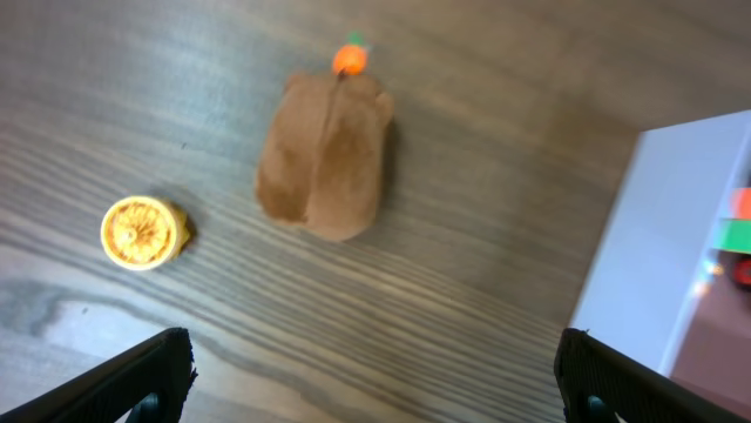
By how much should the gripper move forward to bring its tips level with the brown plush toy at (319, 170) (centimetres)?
12.6
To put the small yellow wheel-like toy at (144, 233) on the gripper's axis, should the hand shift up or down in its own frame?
down
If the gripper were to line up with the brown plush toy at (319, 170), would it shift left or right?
left
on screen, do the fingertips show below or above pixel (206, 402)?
above
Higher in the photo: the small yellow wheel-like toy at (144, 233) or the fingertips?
the small yellow wheel-like toy at (144, 233)
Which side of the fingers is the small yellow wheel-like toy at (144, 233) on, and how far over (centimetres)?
16.0 left
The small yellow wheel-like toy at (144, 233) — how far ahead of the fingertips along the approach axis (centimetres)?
15.8
